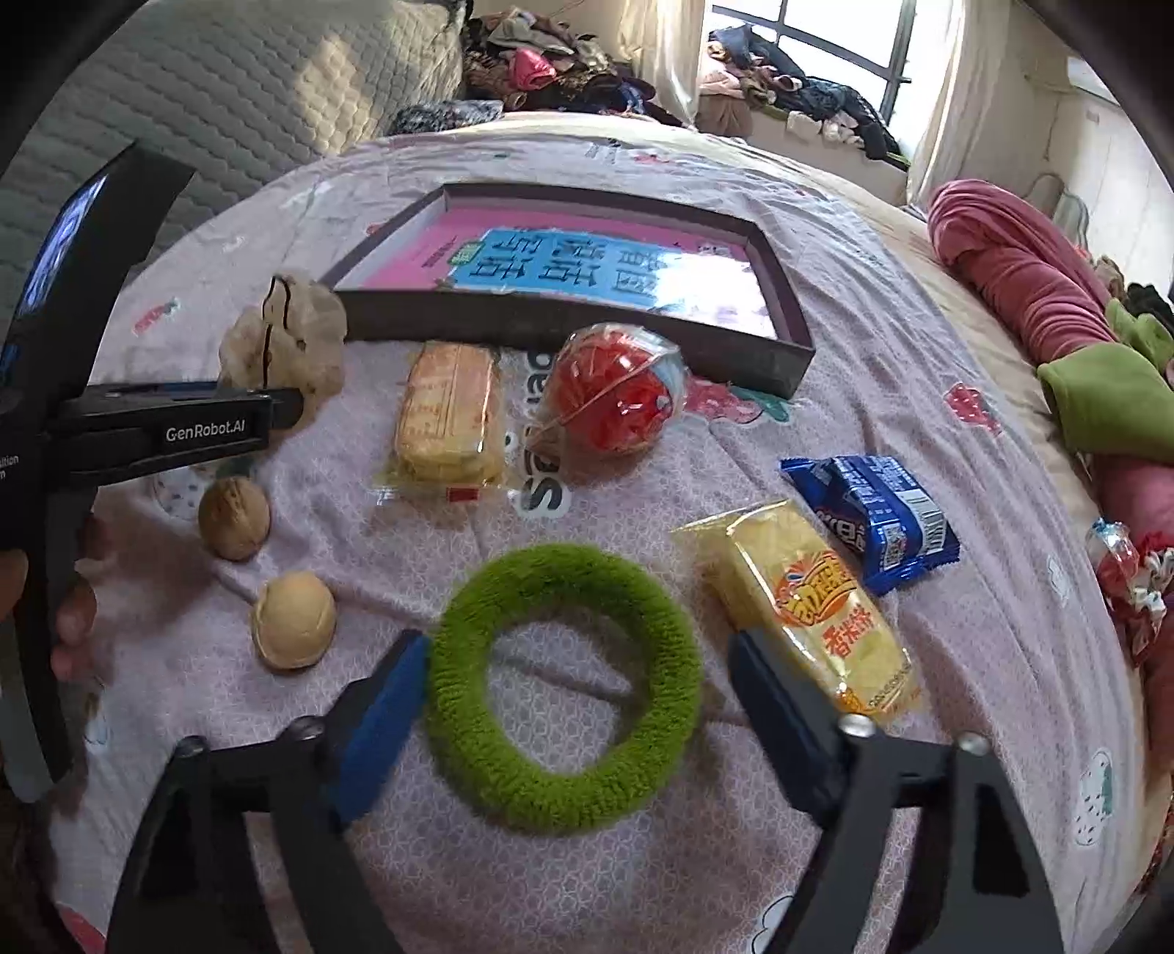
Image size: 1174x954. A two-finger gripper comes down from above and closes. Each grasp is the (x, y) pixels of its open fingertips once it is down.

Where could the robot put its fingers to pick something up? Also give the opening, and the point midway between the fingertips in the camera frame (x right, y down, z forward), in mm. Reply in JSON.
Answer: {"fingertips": [[514, 401], [710, 429]], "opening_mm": 80, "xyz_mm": [12, -40, 176]}

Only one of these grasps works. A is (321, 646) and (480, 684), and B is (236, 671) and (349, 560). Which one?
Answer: B

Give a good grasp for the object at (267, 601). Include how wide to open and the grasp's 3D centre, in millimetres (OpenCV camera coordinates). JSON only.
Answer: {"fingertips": [[236, 627], [365, 618]], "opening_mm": 53, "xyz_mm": [-95, 36, 124]}

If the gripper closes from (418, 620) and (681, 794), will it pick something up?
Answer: Yes

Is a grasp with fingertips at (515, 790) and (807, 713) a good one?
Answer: No

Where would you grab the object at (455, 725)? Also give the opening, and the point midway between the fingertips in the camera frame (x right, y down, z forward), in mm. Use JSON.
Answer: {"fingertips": [[407, 645], [715, 712]], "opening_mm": 90, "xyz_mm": [-6, 47, 117]}

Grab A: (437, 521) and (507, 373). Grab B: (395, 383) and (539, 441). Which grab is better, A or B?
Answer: A

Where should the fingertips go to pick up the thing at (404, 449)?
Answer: [[384, 420], [529, 399]]

